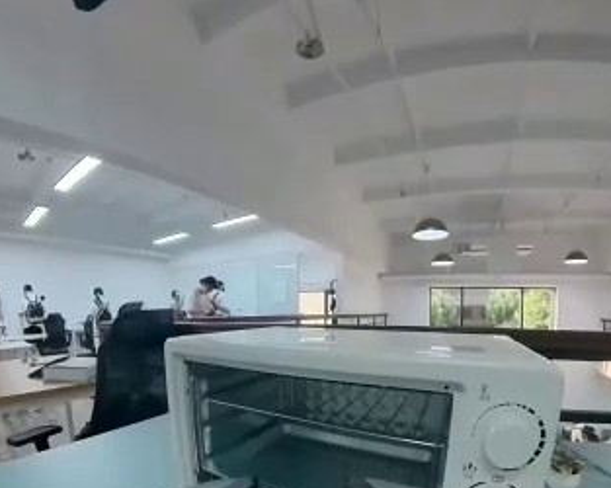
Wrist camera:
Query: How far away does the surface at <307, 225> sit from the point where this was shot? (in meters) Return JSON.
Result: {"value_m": 4.24}
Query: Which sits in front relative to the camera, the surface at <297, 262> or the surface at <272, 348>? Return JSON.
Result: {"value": "surface at <272, 348>"}
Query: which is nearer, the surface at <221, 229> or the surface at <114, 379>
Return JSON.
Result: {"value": "surface at <114, 379>"}
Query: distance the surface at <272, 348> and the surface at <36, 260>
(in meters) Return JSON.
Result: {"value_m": 6.47}
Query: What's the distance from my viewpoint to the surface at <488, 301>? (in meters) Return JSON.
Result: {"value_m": 5.11}
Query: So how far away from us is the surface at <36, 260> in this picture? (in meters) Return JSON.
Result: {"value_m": 4.45}
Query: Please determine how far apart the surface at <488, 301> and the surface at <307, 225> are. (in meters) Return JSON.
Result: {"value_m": 3.82}
